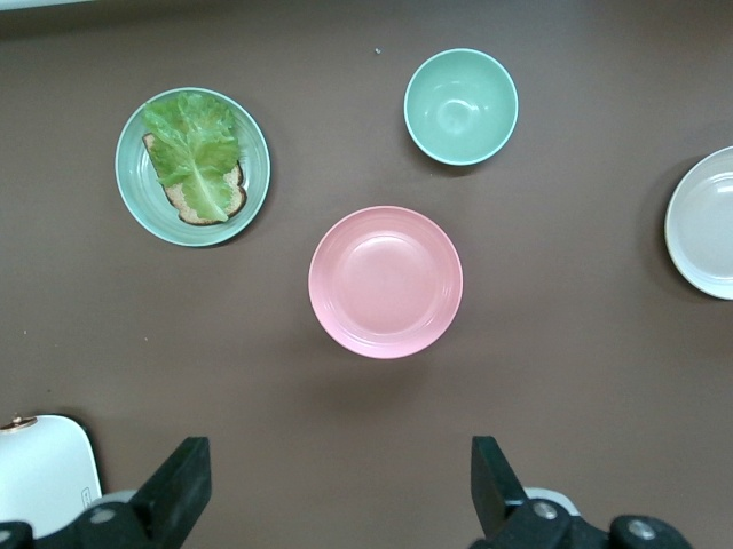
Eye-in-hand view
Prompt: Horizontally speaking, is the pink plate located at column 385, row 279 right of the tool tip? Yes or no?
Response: Yes.

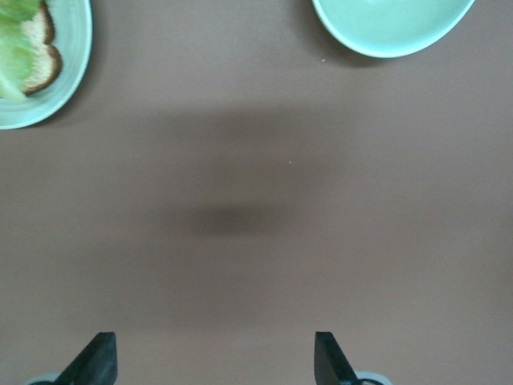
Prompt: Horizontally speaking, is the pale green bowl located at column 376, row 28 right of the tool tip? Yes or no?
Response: Yes.

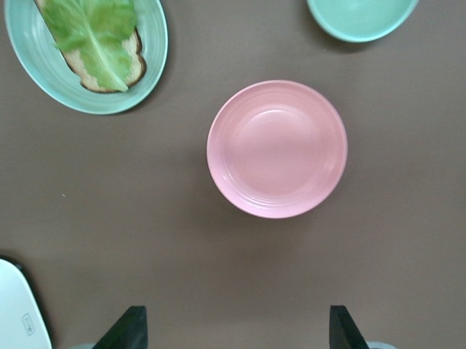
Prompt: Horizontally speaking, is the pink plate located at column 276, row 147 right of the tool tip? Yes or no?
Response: Yes.

